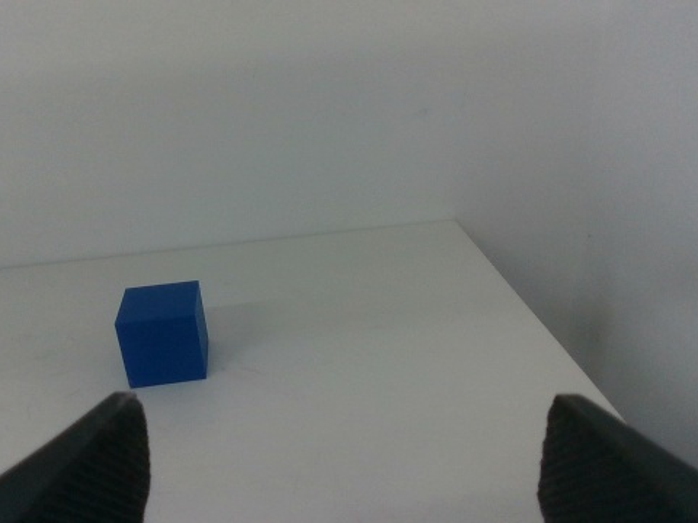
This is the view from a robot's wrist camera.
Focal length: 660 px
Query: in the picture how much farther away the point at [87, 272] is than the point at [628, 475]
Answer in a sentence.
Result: From the viewpoint, the point at [87, 272] is farther than the point at [628, 475] by approximately 0.523 m.
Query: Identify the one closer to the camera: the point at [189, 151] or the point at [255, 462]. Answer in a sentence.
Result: Between the point at [189, 151] and the point at [255, 462], the one more in the foreground is the point at [255, 462].
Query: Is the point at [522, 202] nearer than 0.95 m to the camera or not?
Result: yes
